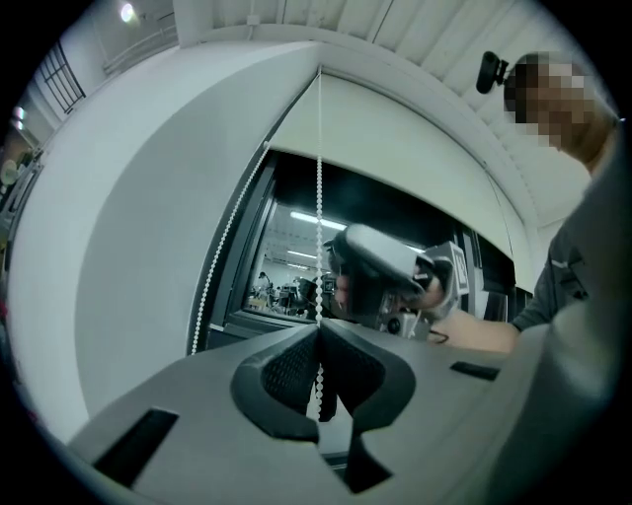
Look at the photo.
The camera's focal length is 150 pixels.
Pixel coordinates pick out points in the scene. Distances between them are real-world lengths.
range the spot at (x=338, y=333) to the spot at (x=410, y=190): 505 mm
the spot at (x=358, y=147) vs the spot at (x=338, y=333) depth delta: 333 mm
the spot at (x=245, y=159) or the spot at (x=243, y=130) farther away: the spot at (x=245, y=159)
